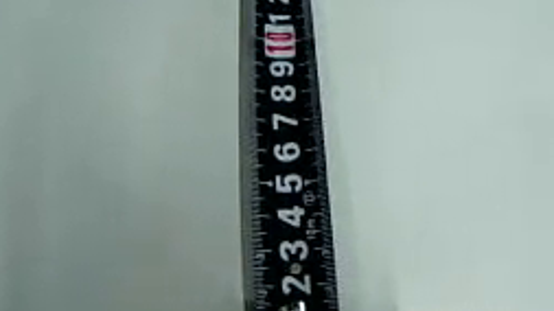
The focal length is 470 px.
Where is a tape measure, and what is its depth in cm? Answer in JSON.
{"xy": [290, 263], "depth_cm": 12.3}
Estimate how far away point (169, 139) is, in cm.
15.7
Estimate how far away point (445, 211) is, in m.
0.14
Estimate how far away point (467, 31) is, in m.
0.17
